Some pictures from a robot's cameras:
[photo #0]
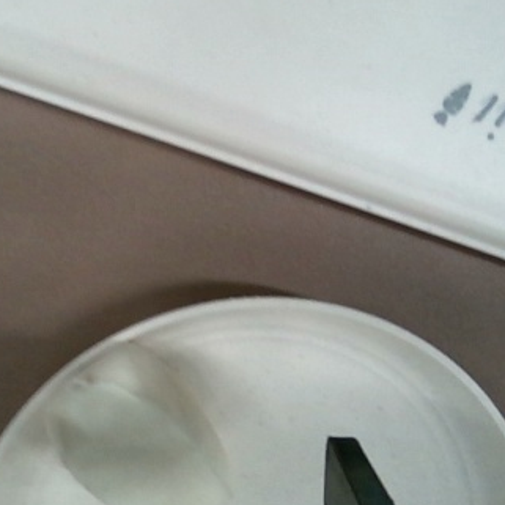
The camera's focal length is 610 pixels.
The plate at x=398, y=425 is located eleven centimetres from the end effector's fingertips.
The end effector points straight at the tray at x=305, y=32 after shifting five centimetres to the right and thirteen centimetres up.
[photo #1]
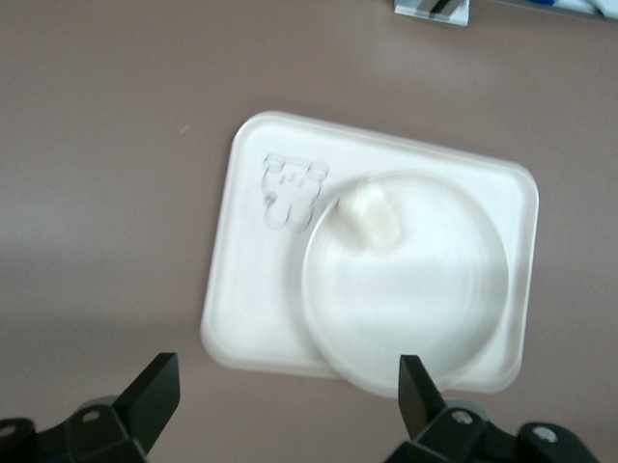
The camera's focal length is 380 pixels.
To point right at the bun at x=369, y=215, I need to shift six centimetres to the right and seven centimetres up.
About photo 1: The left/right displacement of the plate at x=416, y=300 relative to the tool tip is eleven centimetres to the right.
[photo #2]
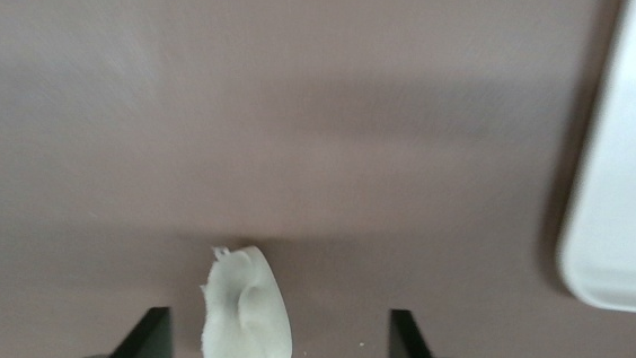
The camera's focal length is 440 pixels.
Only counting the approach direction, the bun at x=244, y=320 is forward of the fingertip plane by five centimetres.
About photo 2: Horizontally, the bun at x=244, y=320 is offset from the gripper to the left.
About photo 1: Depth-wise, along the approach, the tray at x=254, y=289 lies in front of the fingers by seventeen centimetres.
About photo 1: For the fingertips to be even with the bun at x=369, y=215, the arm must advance fourteen centimetres.
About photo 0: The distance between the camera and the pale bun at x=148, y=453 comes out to twenty centimetres.
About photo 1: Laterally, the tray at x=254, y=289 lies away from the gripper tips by four centimetres to the left.
